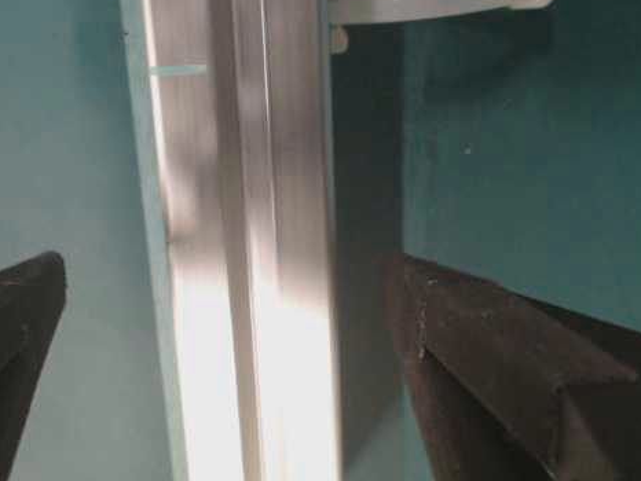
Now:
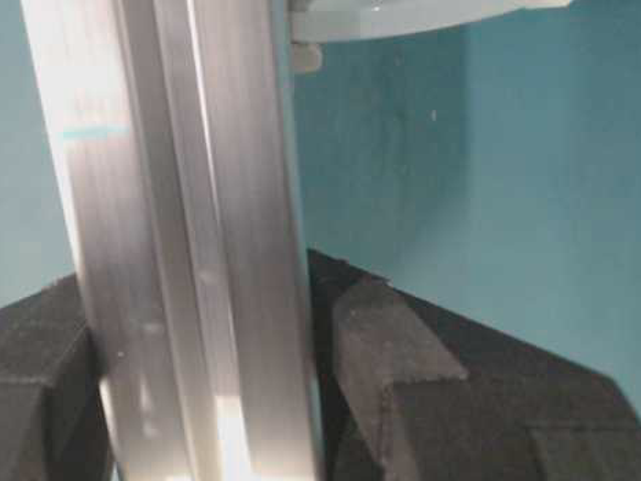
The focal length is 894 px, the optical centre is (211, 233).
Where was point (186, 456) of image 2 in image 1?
out of view
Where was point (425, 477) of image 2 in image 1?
on the gripper
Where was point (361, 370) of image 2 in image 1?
on the gripper
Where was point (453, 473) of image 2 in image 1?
on the gripper
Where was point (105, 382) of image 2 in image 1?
moved
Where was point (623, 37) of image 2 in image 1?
out of view
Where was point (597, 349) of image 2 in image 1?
out of view
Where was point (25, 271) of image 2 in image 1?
out of view
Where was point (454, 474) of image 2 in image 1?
on the gripper
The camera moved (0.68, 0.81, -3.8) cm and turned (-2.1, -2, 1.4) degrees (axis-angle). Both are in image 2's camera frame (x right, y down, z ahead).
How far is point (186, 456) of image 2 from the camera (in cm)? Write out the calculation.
Same point in image 1: out of view, so can't triangulate
Depth ≈ 13.1 cm
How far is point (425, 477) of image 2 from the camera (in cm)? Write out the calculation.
Same point in image 1: it moves with the camera, so can't triangulate
Depth ≈ 8.1 cm
